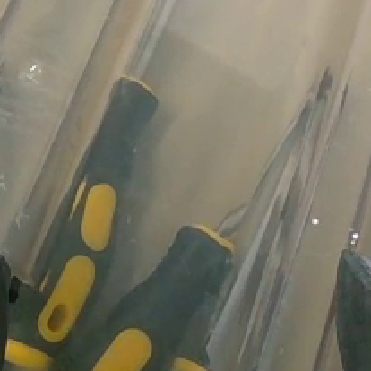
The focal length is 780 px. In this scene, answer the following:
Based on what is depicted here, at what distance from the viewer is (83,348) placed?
16.2cm

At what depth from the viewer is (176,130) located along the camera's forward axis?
18.1cm

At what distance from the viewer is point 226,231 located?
0.175 meters

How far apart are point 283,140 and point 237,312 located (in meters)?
0.043

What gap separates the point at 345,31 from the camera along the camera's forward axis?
0.634ft

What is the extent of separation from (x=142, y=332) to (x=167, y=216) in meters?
0.027

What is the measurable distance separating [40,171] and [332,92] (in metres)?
0.073

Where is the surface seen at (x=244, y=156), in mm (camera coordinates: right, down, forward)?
(14, -7, 182)

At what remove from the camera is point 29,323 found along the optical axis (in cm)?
16.0

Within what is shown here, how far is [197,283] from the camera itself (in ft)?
0.557

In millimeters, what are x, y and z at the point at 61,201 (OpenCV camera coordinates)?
(-27, 3, 168)

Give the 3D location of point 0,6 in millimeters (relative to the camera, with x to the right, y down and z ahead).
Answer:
(-43, -42, 180)

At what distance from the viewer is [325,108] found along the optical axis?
0.611 feet

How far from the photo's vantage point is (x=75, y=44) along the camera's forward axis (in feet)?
0.584

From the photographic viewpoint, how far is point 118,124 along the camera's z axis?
0.176 meters
